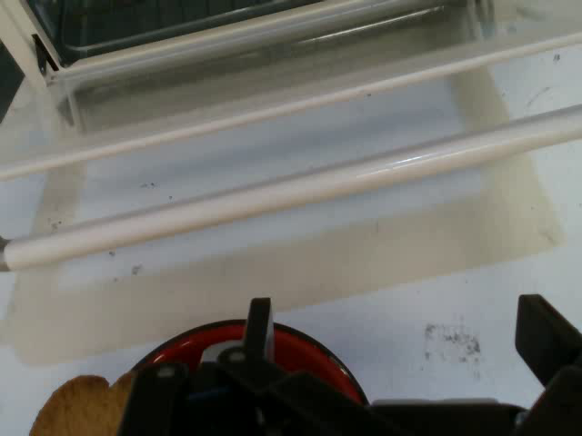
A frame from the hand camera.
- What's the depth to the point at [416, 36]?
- The estimated depth of the point at [416, 36] from the camera is 51.7 cm.
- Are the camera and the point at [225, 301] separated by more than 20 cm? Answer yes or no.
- yes
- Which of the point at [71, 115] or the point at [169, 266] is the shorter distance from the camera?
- When the point at [71, 115] and the point at [169, 266] are compared by distance to the camera, the closer is the point at [169, 266].
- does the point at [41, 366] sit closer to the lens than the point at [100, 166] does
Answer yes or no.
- yes
